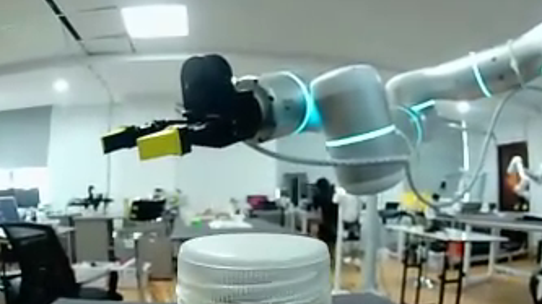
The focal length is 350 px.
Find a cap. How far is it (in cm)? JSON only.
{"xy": [254, 286], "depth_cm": 8.1}
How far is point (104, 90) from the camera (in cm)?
402.9
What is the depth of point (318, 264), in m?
0.086
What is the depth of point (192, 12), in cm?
252.0
